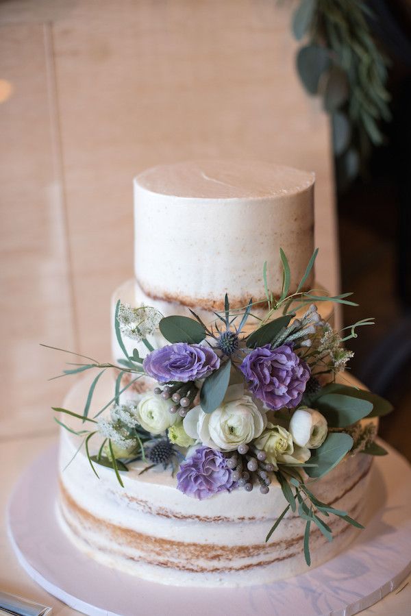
(1) Find the depth of the surface at (223, 199).
(a) 48.3 cm
(b) 27.3 cm
(c) 85.4 cm
Solution: (c)
(2) What's the depth of the floral arrangement on cake at (237, 400) in this frame?
(a) 84.3 cm
(b) 27.2 cm
(c) 47.9 cm
(d) 148.4 cm
Solution: (a)
(3) How far away does the top cake tier at (220, 230) sit from the point where this was shot?
(a) 85.9 cm
(b) 57.4 cm
Solution: (a)
(4) Distance of the bottom cake tier at (196, 525) from the lens?
(a) 131.7 cm
(b) 87.3 cm
Solution: (b)
(5) how about the eucalyptus sprig at (306, 508), is it farther than 100 cm from the camera
(a) No
(b) Yes
Solution: (a)
